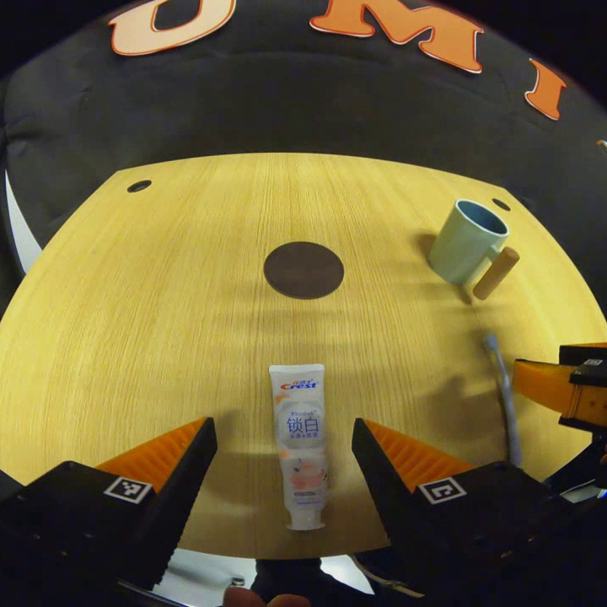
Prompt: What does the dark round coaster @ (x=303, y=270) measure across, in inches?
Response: Roughly 3.9 inches

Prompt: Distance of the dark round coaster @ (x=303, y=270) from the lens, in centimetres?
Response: Roughly 32.2 centimetres

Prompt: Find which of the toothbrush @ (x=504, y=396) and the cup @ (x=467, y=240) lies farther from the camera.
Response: The cup

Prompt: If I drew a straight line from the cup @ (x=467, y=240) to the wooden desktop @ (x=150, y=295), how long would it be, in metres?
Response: Roughly 0.392 metres

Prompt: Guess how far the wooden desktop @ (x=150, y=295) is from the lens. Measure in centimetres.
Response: Roughly 30.2 centimetres

